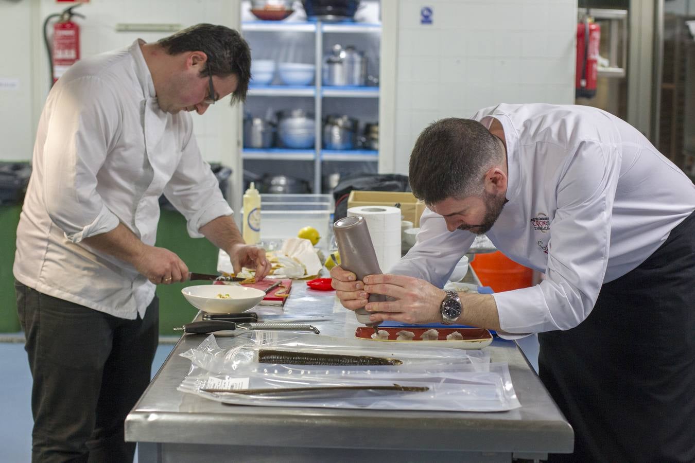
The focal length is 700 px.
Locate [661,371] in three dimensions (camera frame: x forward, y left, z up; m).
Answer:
(1.76, -0.79, -0.35)

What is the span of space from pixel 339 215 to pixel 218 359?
1736 millimetres

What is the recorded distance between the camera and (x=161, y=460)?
1.31m

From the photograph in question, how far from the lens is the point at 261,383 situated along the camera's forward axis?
4.43 feet

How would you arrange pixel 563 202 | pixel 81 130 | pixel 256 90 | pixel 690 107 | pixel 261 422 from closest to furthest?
pixel 261 422
pixel 563 202
pixel 81 130
pixel 690 107
pixel 256 90

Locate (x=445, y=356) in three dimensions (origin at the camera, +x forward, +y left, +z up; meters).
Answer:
(1.50, -0.21, -0.27)

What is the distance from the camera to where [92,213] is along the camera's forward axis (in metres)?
1.93

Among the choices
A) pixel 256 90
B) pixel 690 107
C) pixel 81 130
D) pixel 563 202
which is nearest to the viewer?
pixel 563 202

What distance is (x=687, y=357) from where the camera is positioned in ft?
5.76

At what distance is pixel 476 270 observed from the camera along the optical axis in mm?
4691

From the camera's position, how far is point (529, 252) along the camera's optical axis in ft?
5.96

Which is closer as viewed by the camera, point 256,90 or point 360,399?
point 360,399

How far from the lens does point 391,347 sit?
1.57m

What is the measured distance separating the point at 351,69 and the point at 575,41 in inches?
77.1

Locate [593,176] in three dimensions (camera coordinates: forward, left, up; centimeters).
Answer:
(153, -54, 12)

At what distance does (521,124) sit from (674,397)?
778 millimetres

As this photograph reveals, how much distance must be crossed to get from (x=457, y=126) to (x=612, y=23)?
4.61m

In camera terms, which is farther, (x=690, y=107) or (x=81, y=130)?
(x=690, y=107)

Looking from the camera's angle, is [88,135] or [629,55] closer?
[88,135]

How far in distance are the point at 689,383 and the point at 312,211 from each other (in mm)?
2195

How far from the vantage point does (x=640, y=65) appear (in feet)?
18.2

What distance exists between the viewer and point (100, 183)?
81.6 inches

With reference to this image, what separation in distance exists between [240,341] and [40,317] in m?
0.74
